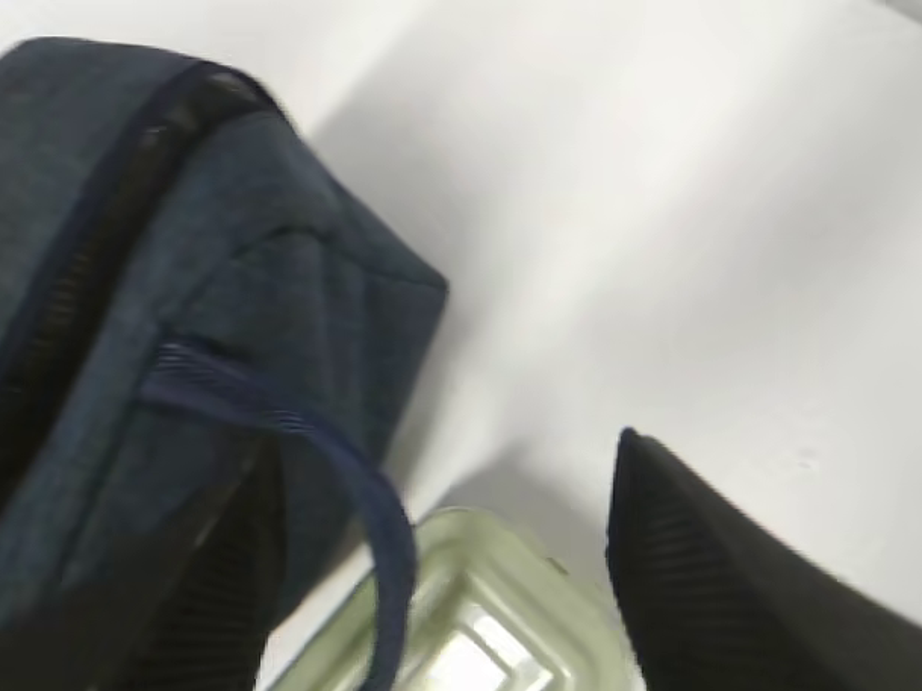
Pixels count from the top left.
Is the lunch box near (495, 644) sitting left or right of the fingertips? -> right
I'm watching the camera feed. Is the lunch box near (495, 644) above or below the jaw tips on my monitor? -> below
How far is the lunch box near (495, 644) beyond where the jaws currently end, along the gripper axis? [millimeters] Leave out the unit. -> 109
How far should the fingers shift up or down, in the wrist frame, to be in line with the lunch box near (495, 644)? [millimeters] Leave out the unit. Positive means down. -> +150
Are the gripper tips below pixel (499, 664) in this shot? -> no
